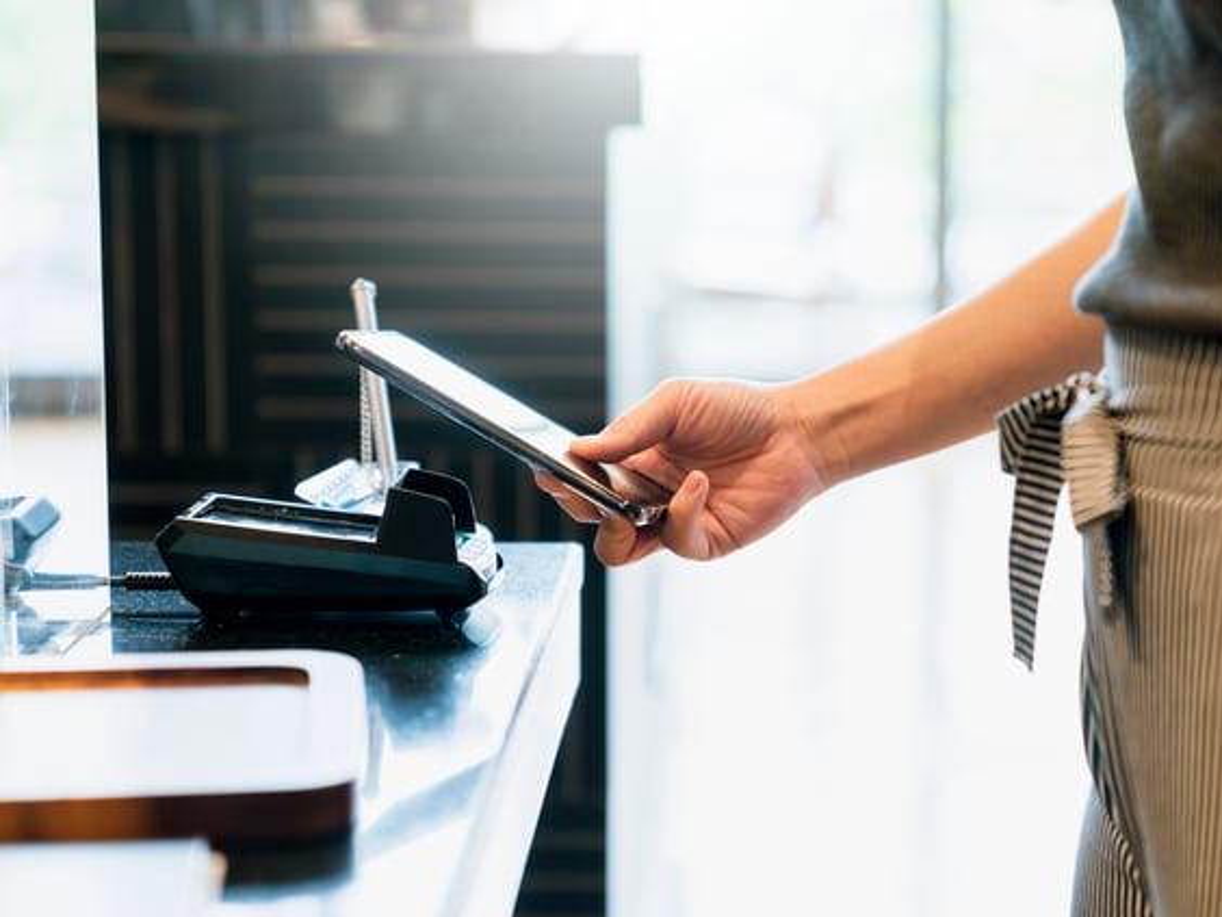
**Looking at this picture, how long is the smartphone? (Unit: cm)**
16 cm

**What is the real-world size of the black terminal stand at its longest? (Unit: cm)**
15 cm

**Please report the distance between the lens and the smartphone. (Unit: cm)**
121 cm

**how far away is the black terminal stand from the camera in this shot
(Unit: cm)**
123 cm

